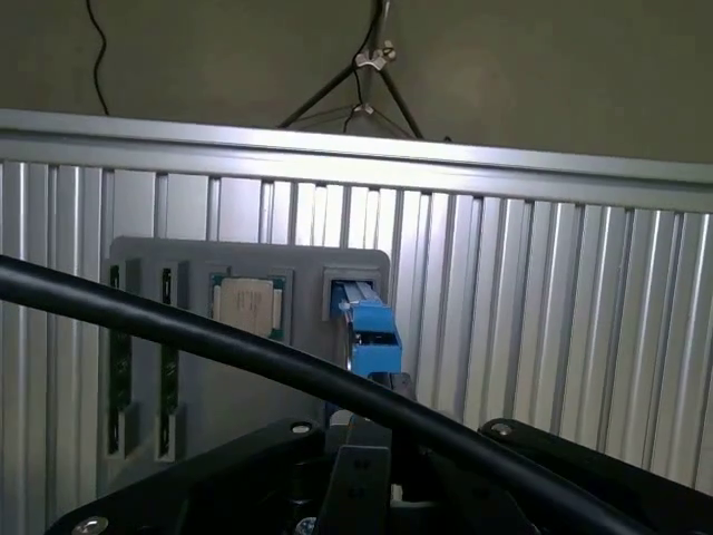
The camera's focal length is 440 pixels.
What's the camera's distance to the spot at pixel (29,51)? 112.7 centimetres
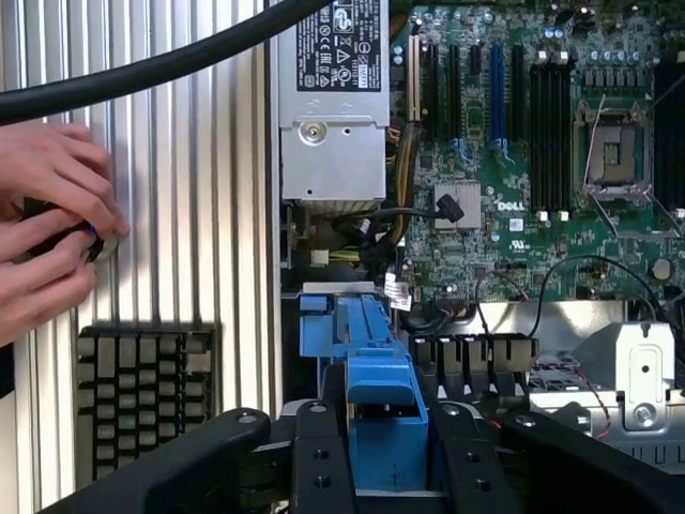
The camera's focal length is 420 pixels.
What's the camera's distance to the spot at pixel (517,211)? 41.2 centimetres
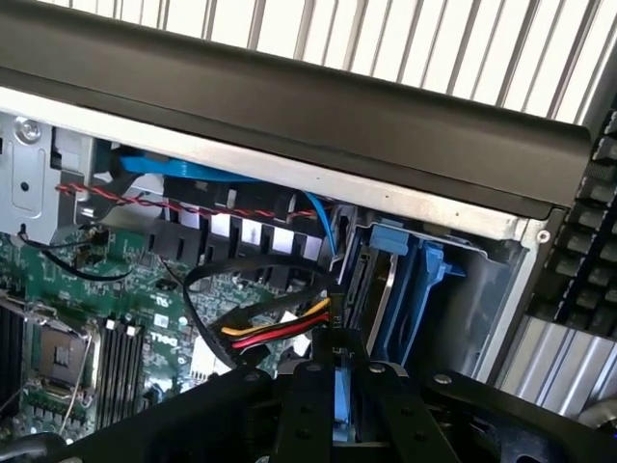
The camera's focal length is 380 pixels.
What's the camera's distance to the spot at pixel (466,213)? 14.8 centimetres
